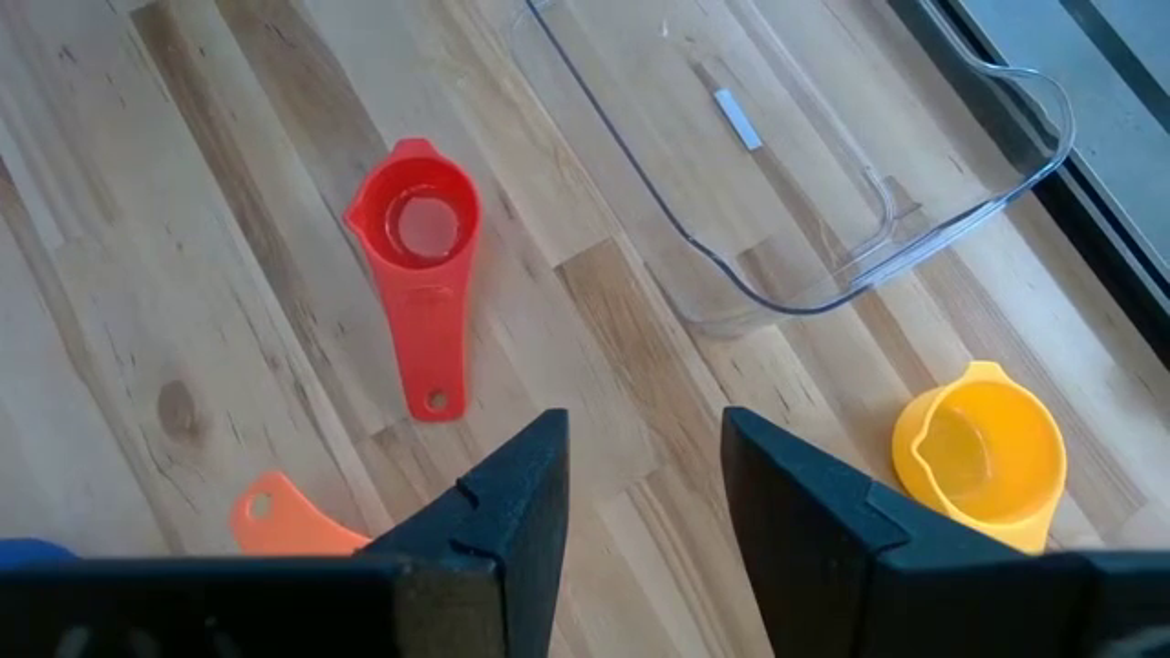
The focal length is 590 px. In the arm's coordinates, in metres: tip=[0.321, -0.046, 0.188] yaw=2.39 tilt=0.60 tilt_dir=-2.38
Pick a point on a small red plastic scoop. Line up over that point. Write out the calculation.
Small red plastic scoop: at (412, 216)
Where the gripper would land: (599, 459)
Error right in the picture ≈ -0.100 m
Error up in the picture ≈ 0.124 m
Picture right, in the arm's axes = (cos(yaw), sin(yaw)) = (cos(2.39), sin(2.39)) = (-0.731, 0.683)
Picture up, in the arm's axes = (-sin(yaw), cos(yaw)) = (-0.683, -0.731)
Move = error right · picture right + error up · picture up = -0.100 · (-0.731, 0.683) + 0.124 · (-0.683, -0.731) = (-0.012, -0.159) m
Goal = tip + move = (0.321, -0.046) + (-0.012, -0.159) = (0.309, -0.205) m
Length of the move = √((-0.012)² + (-0.159)²) = 0.159 m
Lined up before moving (within 0.02 m)? 0.159 ≥ 0.02, so no
